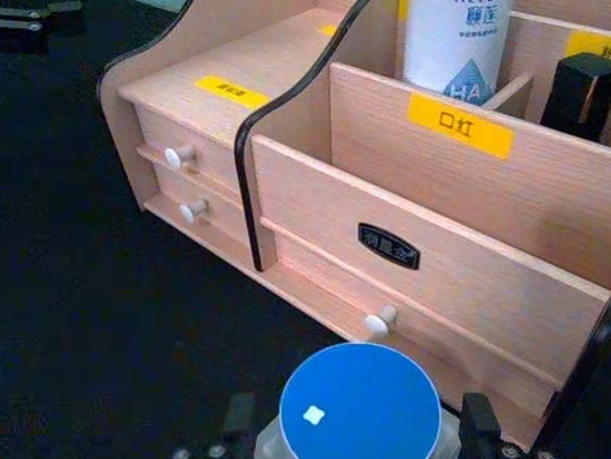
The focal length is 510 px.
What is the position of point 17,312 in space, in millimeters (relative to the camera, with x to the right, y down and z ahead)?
(-157, 46, 285)

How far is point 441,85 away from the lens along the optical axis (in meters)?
0.225

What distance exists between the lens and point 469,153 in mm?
223

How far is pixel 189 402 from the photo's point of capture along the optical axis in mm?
234

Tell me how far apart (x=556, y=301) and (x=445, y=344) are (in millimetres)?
70

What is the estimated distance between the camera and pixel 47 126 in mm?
443

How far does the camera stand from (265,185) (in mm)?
245

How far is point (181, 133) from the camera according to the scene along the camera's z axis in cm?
27.7

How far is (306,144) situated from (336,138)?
0.020 metres

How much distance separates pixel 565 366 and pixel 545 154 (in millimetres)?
82

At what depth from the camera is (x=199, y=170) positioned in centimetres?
28.7

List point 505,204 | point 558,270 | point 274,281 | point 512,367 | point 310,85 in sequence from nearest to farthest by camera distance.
point 558,270 < point 512,367 < point 505,204 < point 310,85 < point 274,281

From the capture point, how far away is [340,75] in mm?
253

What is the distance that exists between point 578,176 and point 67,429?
24.2 cm

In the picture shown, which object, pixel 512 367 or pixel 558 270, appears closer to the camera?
pixel 558 270

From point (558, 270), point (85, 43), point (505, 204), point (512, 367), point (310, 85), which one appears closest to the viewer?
point (558, 270)

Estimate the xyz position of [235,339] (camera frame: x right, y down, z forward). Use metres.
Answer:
(-0.035, 0.056, 0.259)

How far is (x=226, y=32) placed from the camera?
337mm

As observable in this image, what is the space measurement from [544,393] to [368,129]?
14.6 centimetres

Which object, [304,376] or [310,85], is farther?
[310,85]

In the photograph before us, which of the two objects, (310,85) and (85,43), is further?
(85,43)

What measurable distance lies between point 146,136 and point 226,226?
0.072m

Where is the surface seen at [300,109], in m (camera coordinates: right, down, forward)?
(-0.002, -0.059, 0.251)
